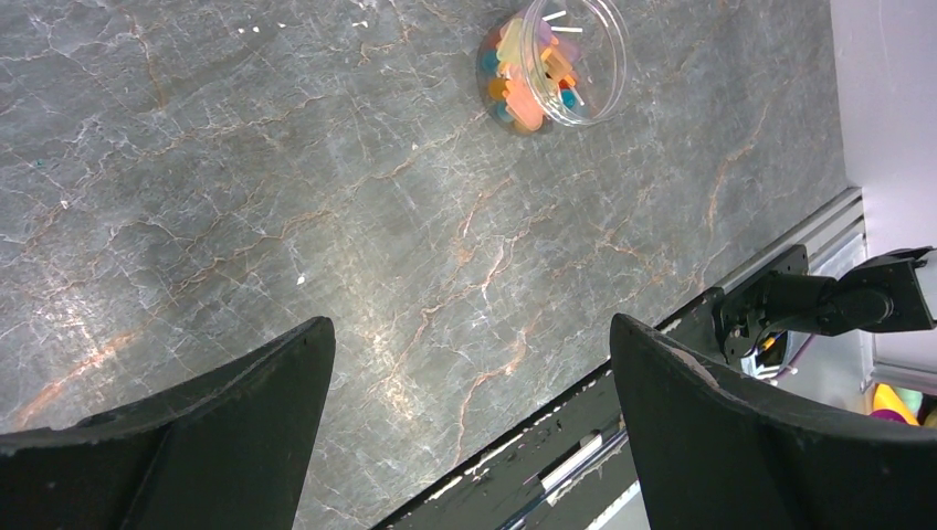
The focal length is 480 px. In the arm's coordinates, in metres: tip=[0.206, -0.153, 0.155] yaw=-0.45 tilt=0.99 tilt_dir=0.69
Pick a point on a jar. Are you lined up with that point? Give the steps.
Jar: at (551, 54)
Where the gripper would land if lowered straight down: (335, 295)
Offset right in the image ~ 0.150 m
Offset up in the image ~ 0.165 m
Image right, in the arm's axes = (cos(yaw), sin(yaw)) = (cos(-0.45), sin(-0.45)) = (0.900, -0.435)
Image up, in the arm's axes = (-sin(yaw), cos(yaw)) = (0.435, 0.900)
Move = offset right * image right + offset up * image up = 0.150 * (0.900, -0.435) + 0.165 * (0.435, 0.900) = (0.207, 0.083) m
Target = tip + move = (0.206, -0.153) + (0.207, 0.083) = (0.413, -0.070) m
Distance to move = sqrt(0.207**2 + 0.083**2) = 0.223 m
Lined up (within 0.02 m)? 0.223 >= 0.02, so no
